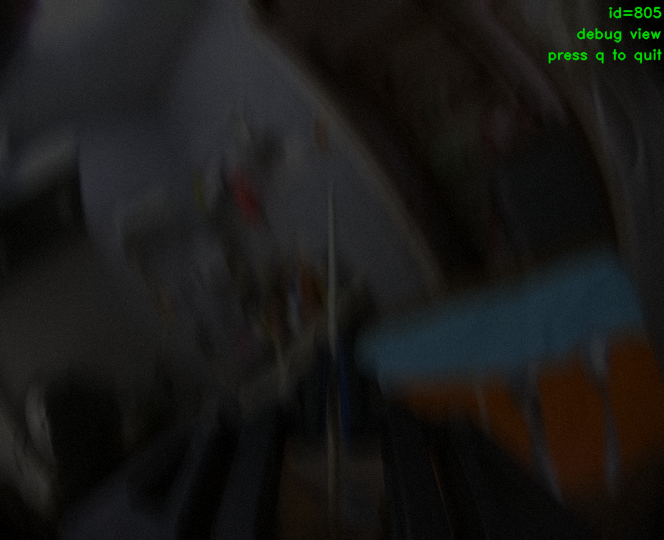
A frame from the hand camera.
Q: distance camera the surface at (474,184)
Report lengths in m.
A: 1.57 m
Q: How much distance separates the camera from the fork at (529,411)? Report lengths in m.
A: 0.17 m
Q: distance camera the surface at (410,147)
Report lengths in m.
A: 1.60 m
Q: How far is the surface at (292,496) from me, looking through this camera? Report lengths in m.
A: 0.24 m
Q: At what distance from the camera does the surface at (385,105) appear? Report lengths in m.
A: 1.54 m
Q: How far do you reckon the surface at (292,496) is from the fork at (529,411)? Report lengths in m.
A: 0.30 m
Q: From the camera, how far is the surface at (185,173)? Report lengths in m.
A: 1.09 m
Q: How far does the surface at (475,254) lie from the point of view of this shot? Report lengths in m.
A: 1.77 m
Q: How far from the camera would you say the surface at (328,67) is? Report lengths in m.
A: 1.13 m
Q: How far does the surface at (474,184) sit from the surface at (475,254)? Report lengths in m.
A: 0.55 m
